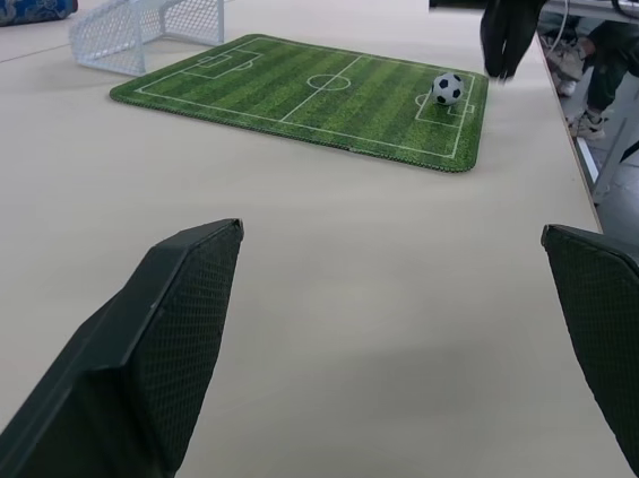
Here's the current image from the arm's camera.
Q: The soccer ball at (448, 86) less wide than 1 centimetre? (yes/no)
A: no
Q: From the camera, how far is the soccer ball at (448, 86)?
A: 0.302 metres
